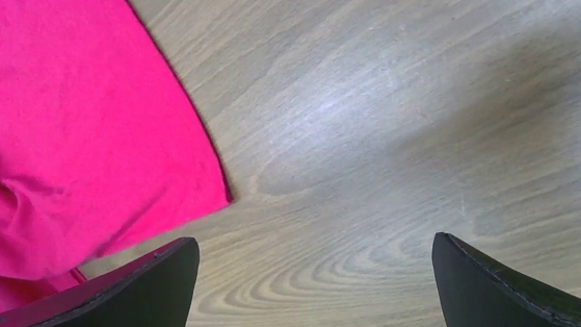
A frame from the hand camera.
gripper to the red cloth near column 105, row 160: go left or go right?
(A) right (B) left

B

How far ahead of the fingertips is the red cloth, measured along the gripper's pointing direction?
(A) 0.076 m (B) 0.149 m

B

